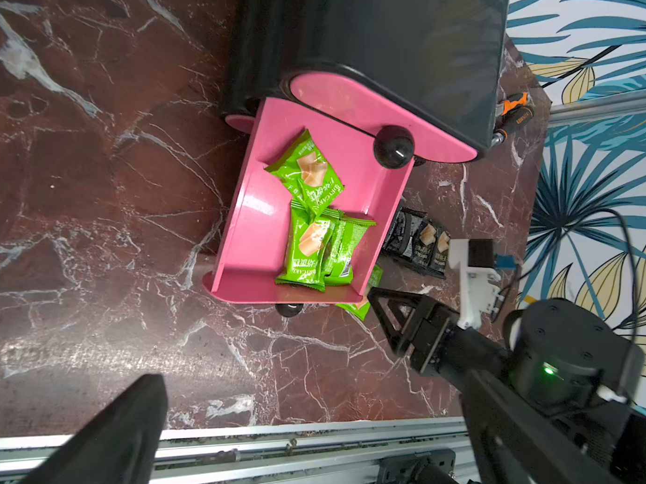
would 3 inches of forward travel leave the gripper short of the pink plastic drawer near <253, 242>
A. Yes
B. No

A

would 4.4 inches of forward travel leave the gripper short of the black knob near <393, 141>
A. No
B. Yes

B

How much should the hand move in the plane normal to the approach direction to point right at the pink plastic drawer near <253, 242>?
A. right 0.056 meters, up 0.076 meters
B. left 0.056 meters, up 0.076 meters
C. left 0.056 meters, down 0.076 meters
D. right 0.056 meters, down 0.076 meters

C

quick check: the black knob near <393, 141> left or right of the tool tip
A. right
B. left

A

